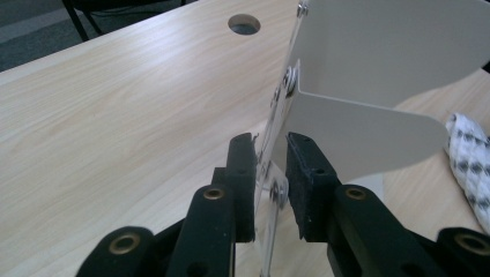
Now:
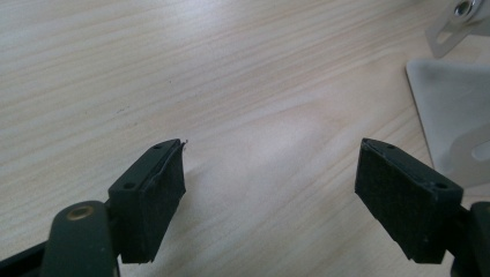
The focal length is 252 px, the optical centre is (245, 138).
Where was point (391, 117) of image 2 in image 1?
out of view
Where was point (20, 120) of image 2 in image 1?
out of view
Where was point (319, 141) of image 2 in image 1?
out of view
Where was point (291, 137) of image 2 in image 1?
out of view
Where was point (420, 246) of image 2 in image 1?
on the gripper
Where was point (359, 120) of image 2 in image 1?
out of view
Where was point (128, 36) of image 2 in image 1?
out of view
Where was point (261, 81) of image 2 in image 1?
out of view
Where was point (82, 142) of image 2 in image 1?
out of view
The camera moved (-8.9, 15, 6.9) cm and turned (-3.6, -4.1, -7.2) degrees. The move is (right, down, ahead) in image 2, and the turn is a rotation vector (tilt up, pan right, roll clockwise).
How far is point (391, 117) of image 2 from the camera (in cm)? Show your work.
Same point in image 1: out of view, so can't triangulate
Depth by eye ≈ 14.2 cm
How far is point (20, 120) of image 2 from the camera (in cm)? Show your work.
Same point in image 1: out of view, so can't triangulate
Depth by eye ≈ 11.9 cm
